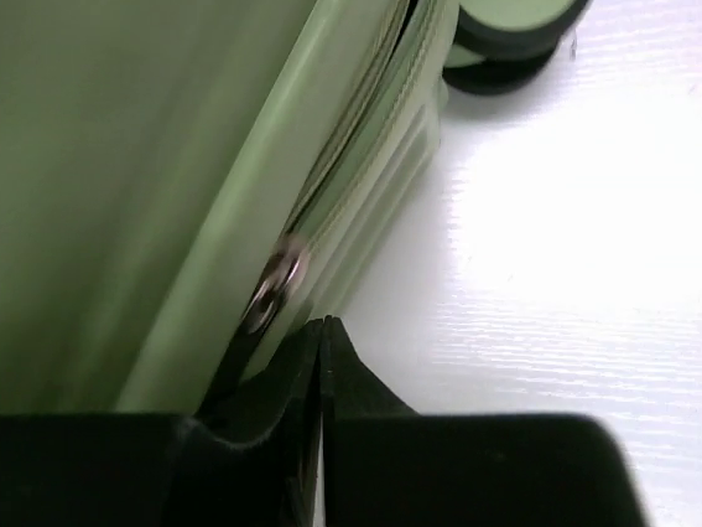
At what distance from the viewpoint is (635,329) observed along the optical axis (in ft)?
0.605

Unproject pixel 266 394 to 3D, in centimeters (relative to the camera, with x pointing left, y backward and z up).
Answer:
(1.5, -8.7, -2.3)

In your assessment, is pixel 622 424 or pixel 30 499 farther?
pixel 622 424

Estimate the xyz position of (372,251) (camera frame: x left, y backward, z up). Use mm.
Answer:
(-9, -210, 5)

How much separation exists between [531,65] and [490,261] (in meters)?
0.080

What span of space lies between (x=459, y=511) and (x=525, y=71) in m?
0.201

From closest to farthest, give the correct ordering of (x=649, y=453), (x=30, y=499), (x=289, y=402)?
(x=30, y=499) < (x=289, y=402) < (x=649, y=453)

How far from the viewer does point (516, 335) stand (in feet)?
0.635

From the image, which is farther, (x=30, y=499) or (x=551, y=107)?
(x=551, y=107)

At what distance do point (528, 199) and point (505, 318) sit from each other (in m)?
0.048

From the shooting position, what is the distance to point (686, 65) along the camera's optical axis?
7.43 inches

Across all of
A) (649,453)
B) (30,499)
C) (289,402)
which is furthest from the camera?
(649,453)

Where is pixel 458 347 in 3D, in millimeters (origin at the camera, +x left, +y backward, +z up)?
(-43, -198, -34)

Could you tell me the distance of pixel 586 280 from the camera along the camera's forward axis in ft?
0.623

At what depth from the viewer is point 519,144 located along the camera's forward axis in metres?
0.200

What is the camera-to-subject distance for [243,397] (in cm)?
8.6

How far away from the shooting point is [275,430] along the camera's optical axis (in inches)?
2.61

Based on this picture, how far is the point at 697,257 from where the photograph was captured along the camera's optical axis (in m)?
0.182

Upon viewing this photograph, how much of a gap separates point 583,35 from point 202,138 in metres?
0.166

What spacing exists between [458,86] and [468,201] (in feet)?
0.159

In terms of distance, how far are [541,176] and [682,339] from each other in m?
0.079

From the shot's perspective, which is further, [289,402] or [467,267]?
[467,267]

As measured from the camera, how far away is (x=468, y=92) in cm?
20.5
